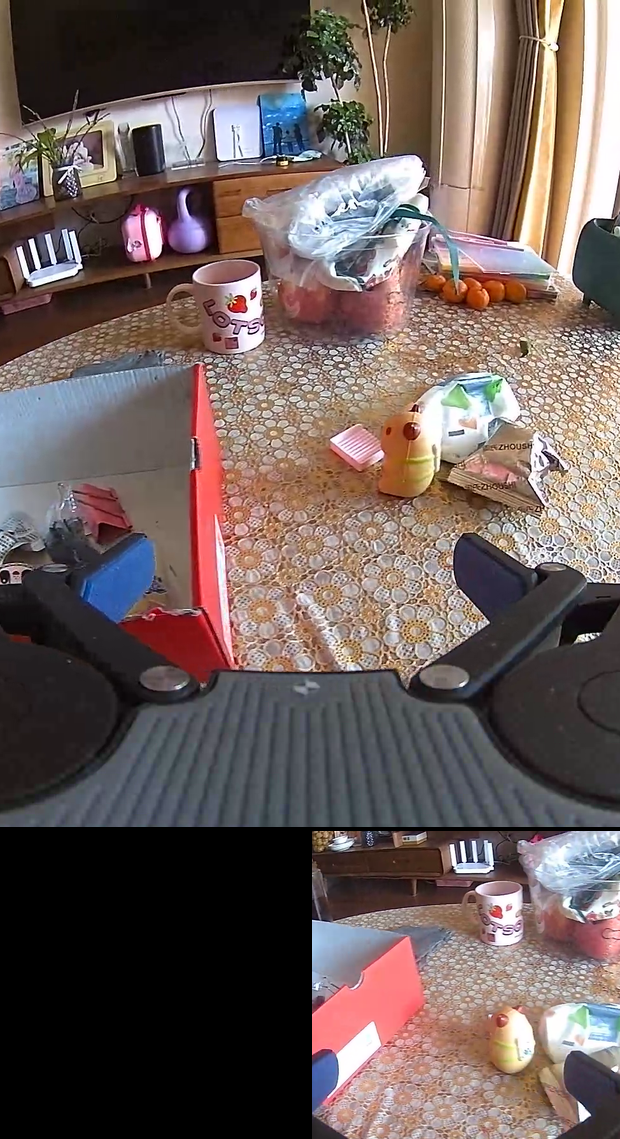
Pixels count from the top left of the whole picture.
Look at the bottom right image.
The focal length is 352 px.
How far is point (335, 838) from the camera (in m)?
2.29
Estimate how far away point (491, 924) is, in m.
0.59
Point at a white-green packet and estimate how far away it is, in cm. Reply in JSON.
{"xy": [592, 1032], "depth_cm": 35.0}
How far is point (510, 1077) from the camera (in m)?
0.36
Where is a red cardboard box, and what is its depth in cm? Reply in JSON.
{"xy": [357, 999], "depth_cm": 37.2}
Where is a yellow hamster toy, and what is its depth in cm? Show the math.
Pixel: (511, 1039)
Opposite edges: (489, 1039), (535, 1042)
Size in pixels = sqrt((535 - 489)^2 + (1042 - 1039)^2) = 46 px
Real size: about 4.7 cm
Depth = focal length * real size / size in pixels = 352 * 4.7 / 46 = 36.0 cm
